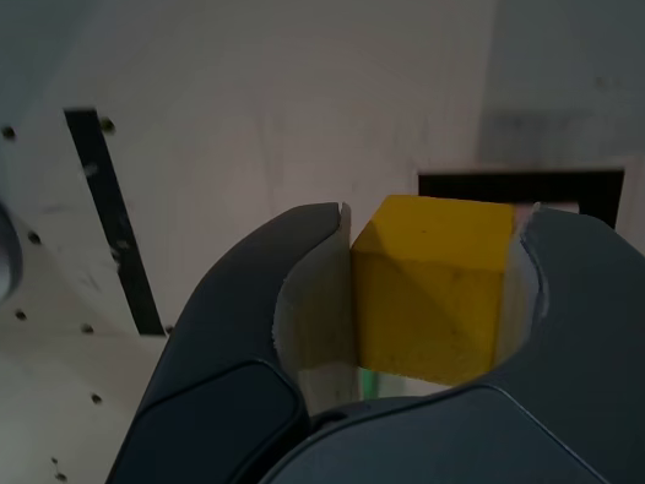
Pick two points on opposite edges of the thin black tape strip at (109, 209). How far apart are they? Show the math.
True span ≈ 14.8 cm
Opposite edges: (79, 109), (148, 334)
Span in pixels = √((148 - 79)² + (334 - 109)²) = 235 px
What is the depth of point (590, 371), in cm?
6.4
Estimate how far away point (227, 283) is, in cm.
9.1
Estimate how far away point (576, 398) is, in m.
0.06
